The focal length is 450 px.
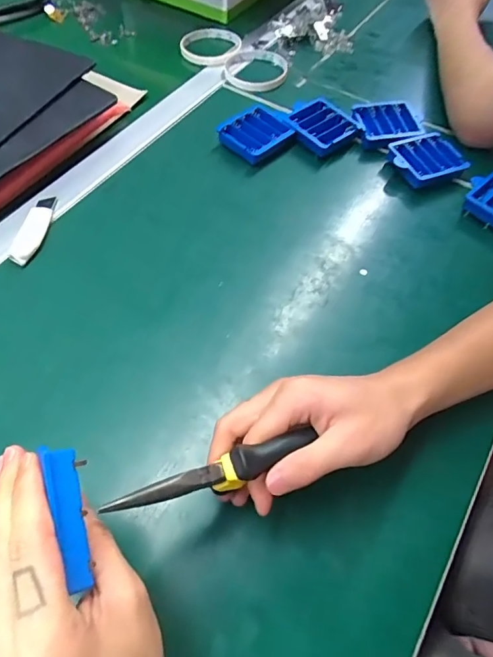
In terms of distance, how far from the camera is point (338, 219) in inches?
18.19

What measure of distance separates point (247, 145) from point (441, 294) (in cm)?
26.1

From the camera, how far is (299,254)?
436mm

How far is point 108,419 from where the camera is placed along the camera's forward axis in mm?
344

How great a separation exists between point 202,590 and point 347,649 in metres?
0.095

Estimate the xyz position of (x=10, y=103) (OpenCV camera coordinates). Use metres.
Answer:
(-0.247, -0.235, 0.470)

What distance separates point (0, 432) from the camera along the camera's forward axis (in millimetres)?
337

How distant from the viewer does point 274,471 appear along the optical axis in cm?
25.7

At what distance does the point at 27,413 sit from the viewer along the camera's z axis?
0.343 m

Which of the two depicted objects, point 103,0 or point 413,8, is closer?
point 413,8

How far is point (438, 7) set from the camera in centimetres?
56.9

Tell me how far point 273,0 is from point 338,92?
16.4cm

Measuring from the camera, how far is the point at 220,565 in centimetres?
28.7

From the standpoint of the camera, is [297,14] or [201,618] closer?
[201,618]

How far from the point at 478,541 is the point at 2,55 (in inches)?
28.05

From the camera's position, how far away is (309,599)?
285 mm

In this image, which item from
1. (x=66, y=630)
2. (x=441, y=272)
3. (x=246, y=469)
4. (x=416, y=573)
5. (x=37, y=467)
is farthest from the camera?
(x=441, y=272)

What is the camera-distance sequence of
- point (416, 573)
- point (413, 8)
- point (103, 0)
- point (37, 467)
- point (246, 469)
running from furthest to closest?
point (103, 0) → point (413, 8) → point (416, 573) → point (246, 469) → point (37, 467)

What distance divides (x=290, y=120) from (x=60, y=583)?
0.488 metres

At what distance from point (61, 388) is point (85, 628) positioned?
8.22 inches

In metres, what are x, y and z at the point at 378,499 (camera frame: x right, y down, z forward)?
(0.093, 0.121, 0.315)

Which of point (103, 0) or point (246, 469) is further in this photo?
point (103, 0)

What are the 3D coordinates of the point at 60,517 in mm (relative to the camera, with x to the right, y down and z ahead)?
(-84, 86, 200)
